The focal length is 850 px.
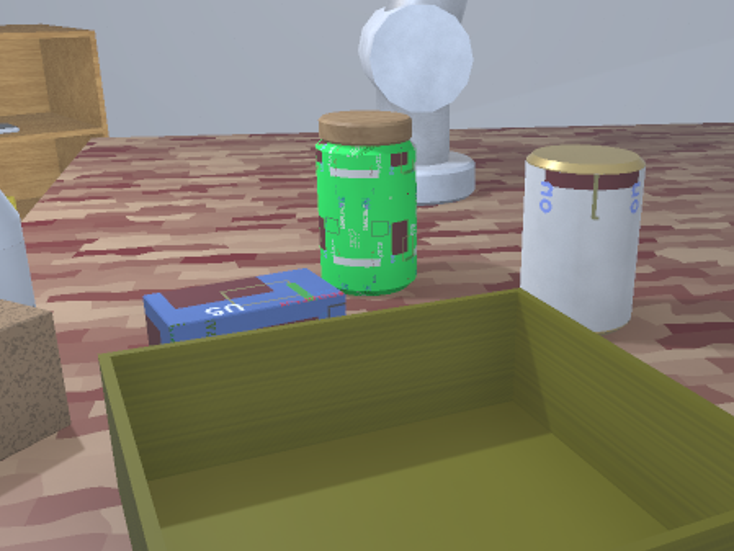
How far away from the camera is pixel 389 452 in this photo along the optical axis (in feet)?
1.302

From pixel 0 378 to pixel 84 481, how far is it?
61 millimetres

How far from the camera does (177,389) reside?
37.3cm

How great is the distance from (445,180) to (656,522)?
551mm

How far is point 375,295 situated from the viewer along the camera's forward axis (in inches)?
23.88

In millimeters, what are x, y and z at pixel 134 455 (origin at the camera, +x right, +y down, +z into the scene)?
(-75, 58, 283)

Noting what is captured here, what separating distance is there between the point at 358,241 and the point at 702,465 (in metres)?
0.326

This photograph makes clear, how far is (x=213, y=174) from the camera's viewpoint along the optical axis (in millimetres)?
1003

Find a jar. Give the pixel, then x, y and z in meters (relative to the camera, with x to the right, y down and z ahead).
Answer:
(367, 201), at (0.001, -0.049, 0.580)

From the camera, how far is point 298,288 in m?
0.479

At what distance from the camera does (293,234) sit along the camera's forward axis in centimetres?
76.1

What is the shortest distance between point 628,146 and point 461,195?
16.06 inches

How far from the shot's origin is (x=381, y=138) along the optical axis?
57.1cm

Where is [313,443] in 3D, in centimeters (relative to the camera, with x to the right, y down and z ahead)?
(-2.5, 8.0, 40.6)

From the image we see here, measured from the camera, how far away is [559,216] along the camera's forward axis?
50.5cm
